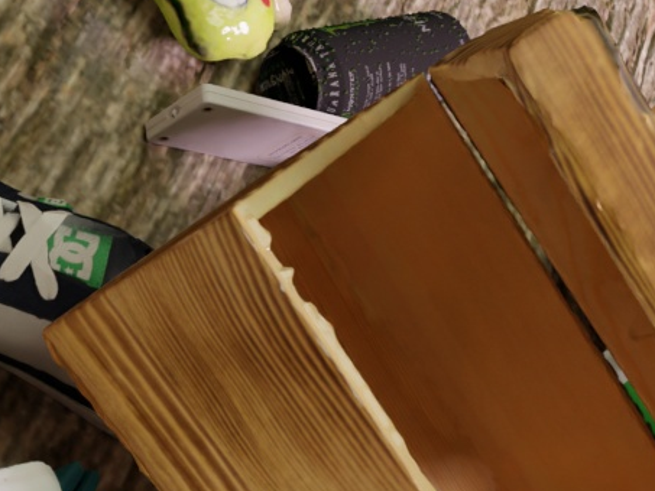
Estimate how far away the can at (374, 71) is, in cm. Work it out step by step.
Edge pixels: (255, 73), (468, 40)
Real size ≈ 11.8 cm
Apparent size = √((468 − 255)² + (73 − 40)²) = 216 px
Focal length ≈ 1330 px
Distance = focal length × real size / apparent size = 1330 × 11.8 / 216 = 72.7 cm
